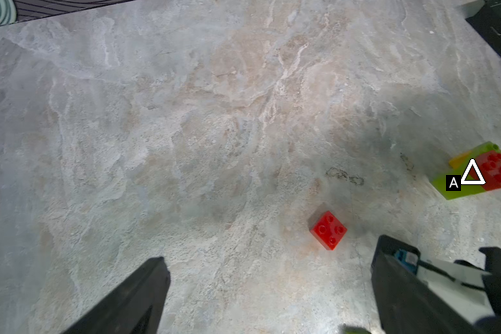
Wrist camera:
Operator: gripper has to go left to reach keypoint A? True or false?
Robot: false
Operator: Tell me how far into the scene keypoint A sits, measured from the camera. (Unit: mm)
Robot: ~263 mm
